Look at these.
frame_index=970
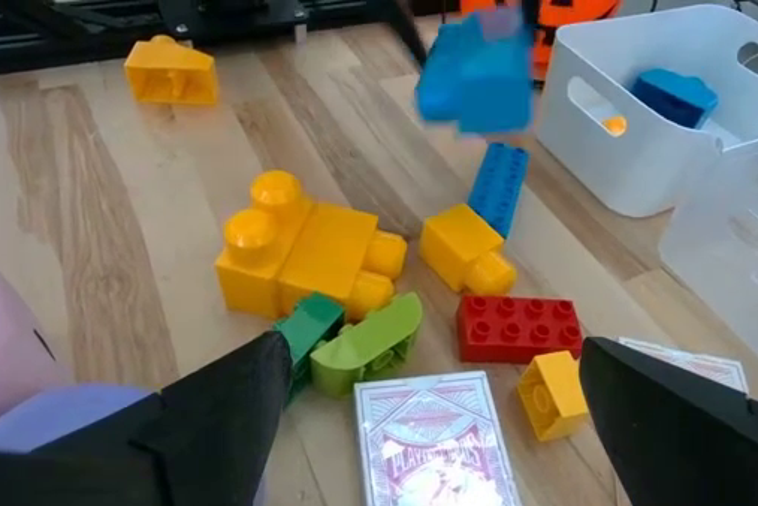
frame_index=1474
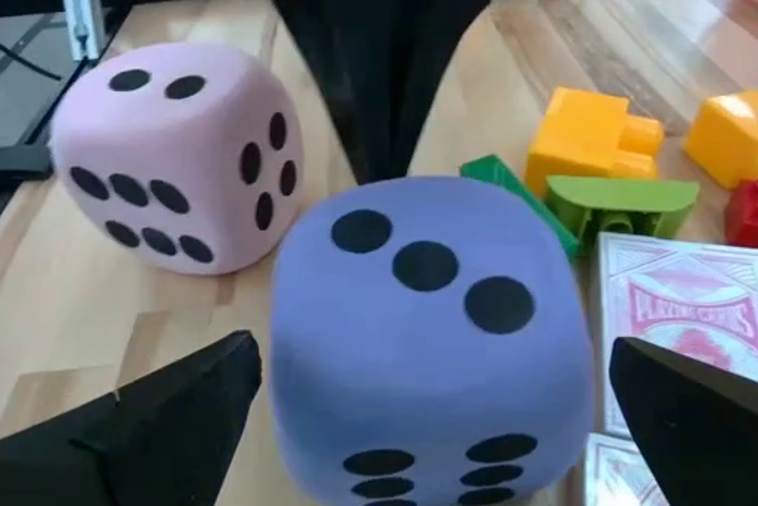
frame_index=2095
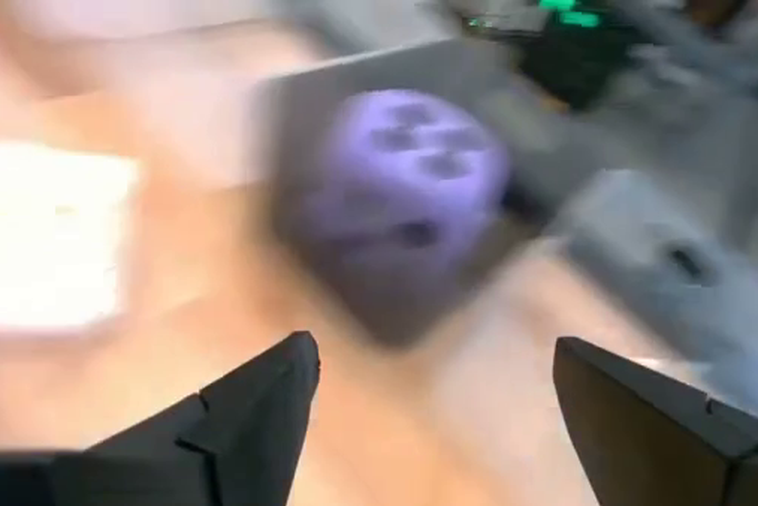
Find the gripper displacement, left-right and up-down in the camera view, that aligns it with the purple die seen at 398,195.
About 0.7 cm to the left and 1.1 cm up.
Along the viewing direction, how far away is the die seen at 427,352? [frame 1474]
It's 10.9 cm away.
